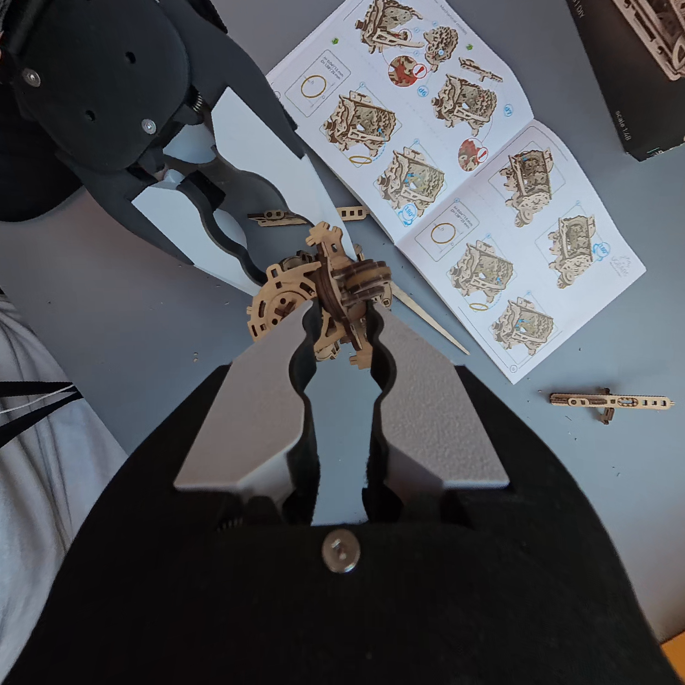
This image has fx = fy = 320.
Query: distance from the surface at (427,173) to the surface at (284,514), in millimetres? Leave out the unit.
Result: 285
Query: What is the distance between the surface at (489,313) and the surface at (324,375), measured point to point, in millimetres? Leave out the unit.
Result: 142
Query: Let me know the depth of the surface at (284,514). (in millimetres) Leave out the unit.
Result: 259
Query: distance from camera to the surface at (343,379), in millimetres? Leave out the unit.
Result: 260
